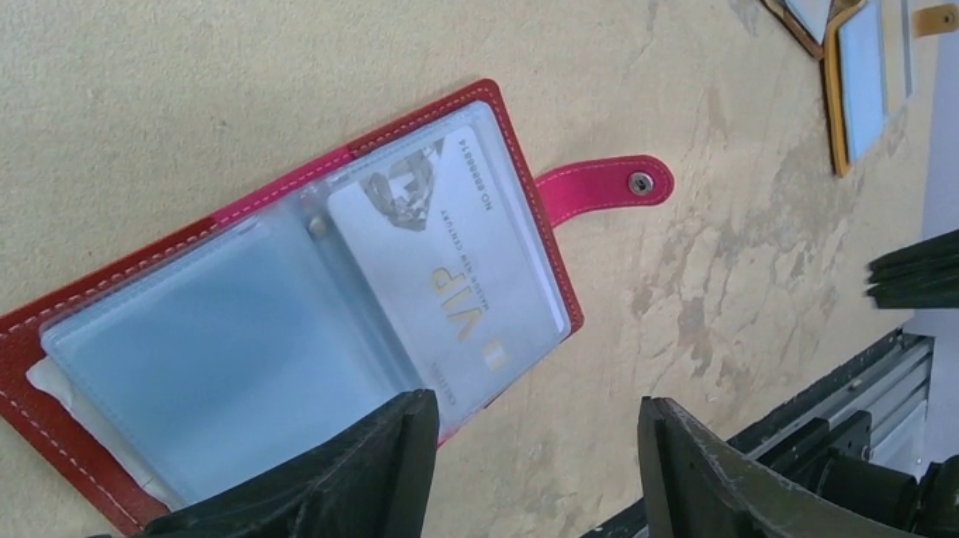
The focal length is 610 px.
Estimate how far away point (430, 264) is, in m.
0.19
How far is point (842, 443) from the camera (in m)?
0.48
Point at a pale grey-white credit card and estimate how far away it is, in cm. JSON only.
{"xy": [429, 211], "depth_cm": 19.0}
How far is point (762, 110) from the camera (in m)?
0.35
